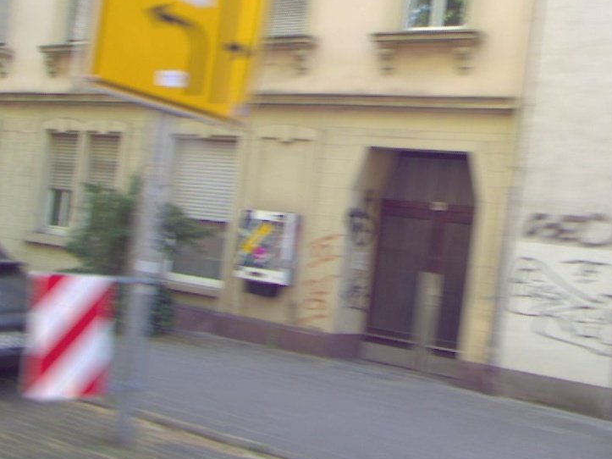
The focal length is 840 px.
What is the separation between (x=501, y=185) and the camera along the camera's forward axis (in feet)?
34.7

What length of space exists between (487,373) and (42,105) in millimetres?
10111

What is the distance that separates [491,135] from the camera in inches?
423

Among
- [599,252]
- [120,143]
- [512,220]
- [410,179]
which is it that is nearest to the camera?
[599,252]

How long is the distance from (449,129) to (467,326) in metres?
2.53

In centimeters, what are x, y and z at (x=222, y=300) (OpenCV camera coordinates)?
(-128, 107, 1315)

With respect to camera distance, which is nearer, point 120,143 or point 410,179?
point 410,179

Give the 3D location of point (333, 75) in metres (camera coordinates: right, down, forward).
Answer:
(0.43, -2.16, 12.34)

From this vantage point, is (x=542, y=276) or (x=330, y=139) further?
(x=330, y=139)

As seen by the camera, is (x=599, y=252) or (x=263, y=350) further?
(x=263, y=350)

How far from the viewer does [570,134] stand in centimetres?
1005

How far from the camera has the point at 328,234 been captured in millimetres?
12114

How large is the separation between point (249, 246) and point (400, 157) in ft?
8.48

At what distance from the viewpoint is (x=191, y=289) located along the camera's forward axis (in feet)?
44.2

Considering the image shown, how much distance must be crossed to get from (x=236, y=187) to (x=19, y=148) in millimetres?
5574

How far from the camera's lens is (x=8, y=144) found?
1677 cm

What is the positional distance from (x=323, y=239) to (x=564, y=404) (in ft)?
13.7

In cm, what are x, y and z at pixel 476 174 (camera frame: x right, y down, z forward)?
(222, -69, 1070)

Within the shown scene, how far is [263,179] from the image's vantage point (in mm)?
12933

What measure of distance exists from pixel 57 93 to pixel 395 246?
7.38 m

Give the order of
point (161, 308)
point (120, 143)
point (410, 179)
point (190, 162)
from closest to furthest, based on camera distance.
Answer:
point (161, 308) < point (410, 179) < point (190, 162) < point (120, 143)

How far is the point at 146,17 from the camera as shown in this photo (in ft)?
18.7

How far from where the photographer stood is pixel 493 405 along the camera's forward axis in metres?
9.48
